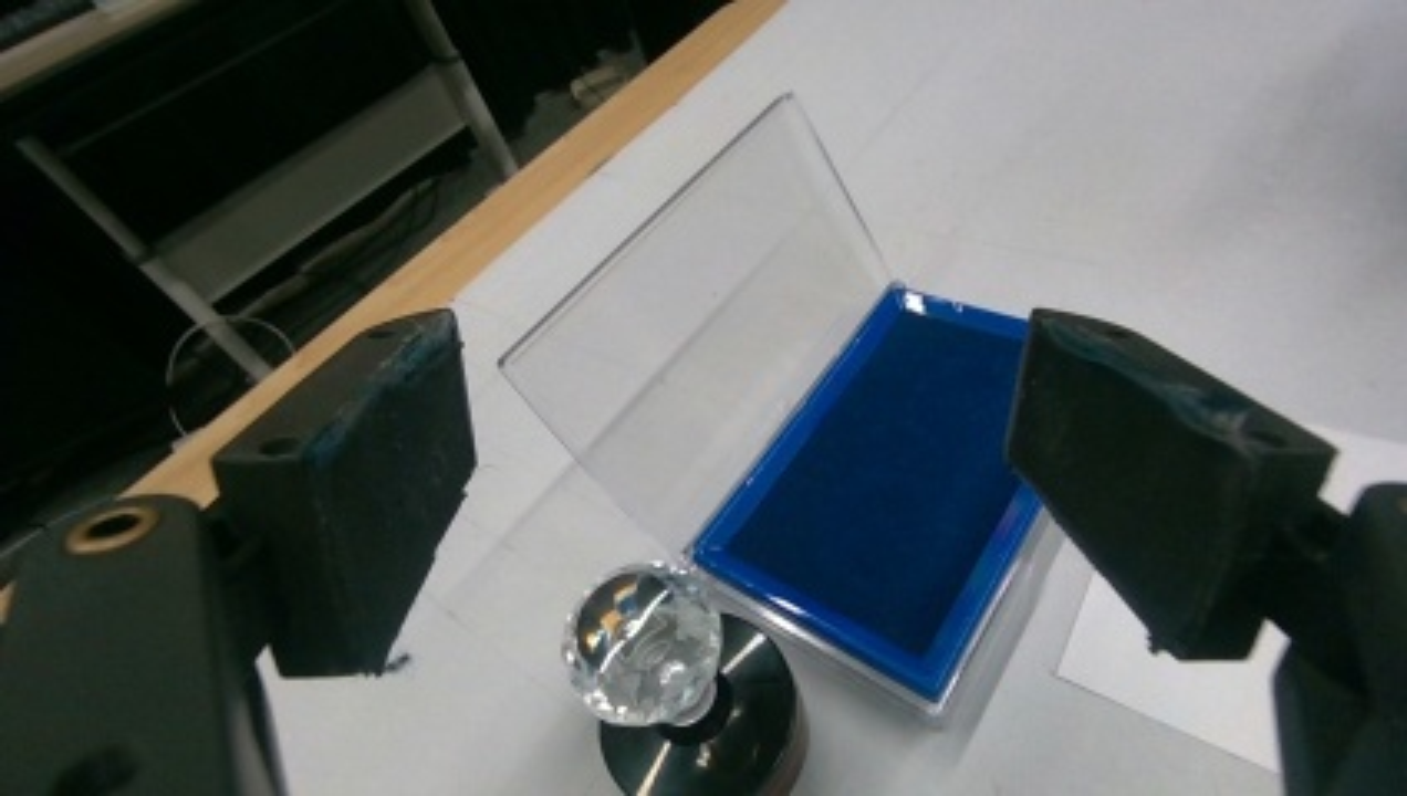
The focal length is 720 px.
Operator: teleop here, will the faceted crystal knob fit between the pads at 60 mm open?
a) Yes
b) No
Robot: a)
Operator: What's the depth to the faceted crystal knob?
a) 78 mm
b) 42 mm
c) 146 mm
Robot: c)
